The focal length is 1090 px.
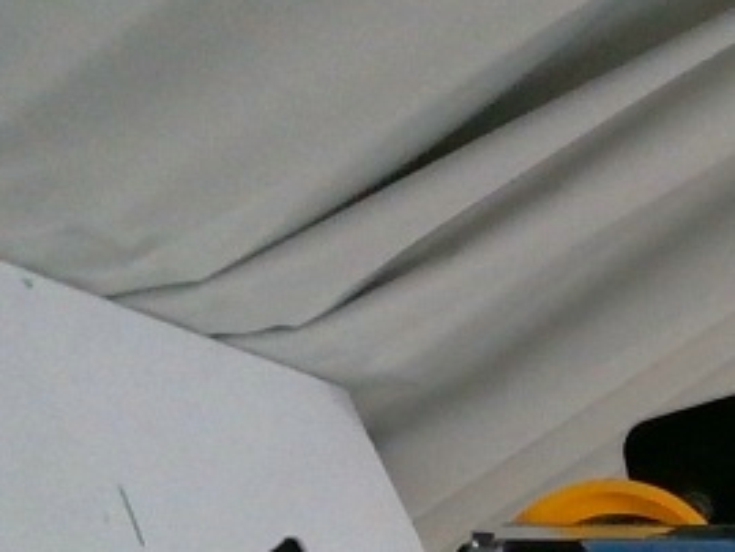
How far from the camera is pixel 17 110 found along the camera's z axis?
54.3cm

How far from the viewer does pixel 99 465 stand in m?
0.618

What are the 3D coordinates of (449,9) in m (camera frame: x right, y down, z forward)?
(0.044, -0.138, 0.584)

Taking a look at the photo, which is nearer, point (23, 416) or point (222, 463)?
point (23, 416)

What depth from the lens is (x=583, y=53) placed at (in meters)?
0.685

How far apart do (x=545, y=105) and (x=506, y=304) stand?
262 millimetres

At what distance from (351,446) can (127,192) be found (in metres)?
0.379

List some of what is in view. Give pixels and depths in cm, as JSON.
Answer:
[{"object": "pale curtain", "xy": [629, 31], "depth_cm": 67.9}]

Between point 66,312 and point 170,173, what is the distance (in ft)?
0.391

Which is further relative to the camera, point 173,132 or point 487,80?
point 487,80

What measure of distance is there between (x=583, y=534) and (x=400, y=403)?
3.066 ft

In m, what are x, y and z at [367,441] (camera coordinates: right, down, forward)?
(0.001, 0.148, 0.980)

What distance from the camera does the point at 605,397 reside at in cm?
104.4

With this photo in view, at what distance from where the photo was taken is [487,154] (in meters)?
0.705

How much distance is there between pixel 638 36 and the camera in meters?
0.681

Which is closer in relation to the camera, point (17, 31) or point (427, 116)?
point (17, 31)

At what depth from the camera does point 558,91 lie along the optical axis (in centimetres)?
70.5

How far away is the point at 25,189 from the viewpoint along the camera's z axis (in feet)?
1.975
